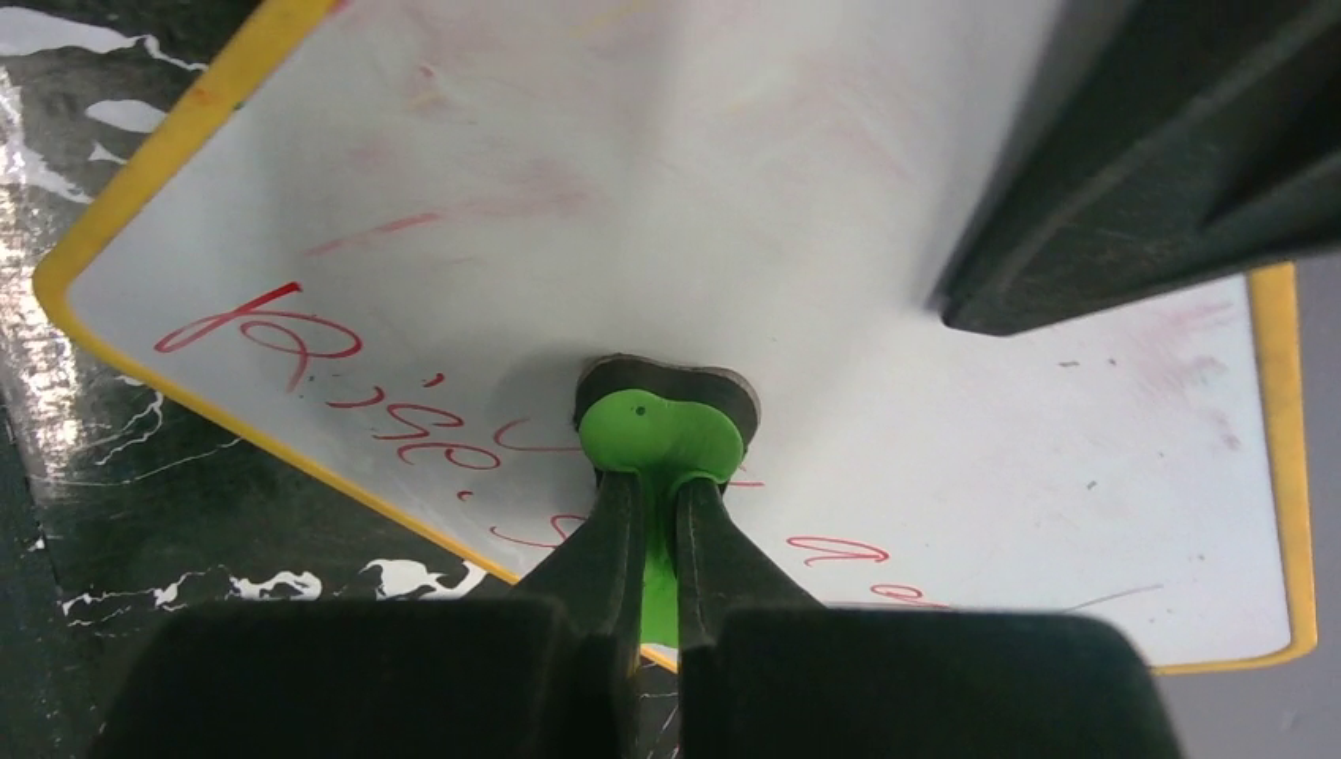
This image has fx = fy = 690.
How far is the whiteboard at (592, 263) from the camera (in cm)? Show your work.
Physical size ≈ 20.4 cm
Opposite edges: (103, 197), (1295, 360)
Size in pixels = √((1295 - 103)² + (360 - 197)²) = 1203 px
Distance = focal length × physical size / size in pixels = 690 × 20.4 / 1203 = 11.7 cm
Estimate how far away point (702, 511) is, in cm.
11.0
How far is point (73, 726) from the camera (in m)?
0.178
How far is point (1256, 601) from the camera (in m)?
0.178
